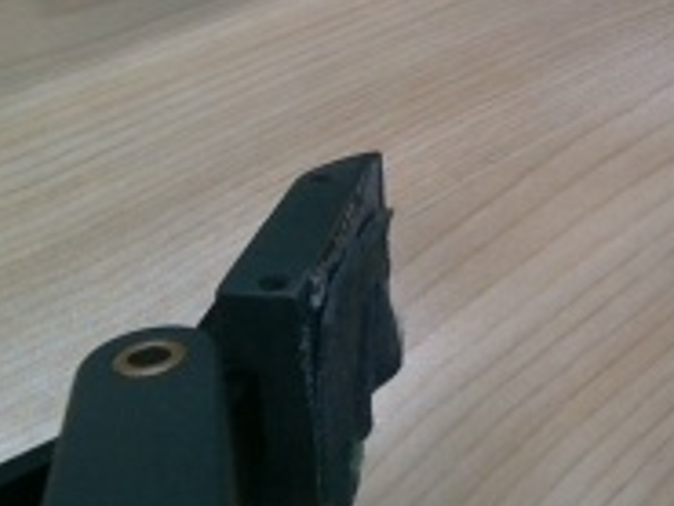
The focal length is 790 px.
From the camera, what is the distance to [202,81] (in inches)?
7.73

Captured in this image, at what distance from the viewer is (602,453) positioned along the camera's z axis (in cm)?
16.2

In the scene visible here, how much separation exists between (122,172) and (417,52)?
7.7 cm

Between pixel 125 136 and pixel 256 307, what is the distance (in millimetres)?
125

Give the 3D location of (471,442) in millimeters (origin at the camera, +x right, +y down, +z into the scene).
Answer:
(28, 39, 162)

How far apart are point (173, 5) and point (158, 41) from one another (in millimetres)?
12

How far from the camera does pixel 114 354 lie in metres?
0.075

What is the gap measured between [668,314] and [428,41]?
0.094m

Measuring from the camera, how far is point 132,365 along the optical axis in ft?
0.245

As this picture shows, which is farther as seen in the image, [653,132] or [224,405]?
[653,132]

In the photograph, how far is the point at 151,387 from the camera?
0.070 metres

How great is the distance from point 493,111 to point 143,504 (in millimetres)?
158

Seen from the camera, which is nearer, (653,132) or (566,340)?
(566,340)

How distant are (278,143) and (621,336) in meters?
0.091

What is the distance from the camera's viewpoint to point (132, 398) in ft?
0.226

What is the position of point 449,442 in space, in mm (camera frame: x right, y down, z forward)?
(23, 38, 162)

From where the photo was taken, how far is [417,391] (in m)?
0.166

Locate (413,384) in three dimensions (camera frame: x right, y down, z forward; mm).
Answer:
(16, 27, 167)

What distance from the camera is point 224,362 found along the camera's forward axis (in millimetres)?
76

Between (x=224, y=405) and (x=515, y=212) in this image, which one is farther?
(x=515, y=212)

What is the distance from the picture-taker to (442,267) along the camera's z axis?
0.179m

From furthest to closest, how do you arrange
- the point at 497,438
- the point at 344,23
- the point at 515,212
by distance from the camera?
1. the point at 344,23
2. the point at 515,212
3. the point at 497,438

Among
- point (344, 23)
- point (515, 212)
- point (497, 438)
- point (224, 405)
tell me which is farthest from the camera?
point (344, 23)
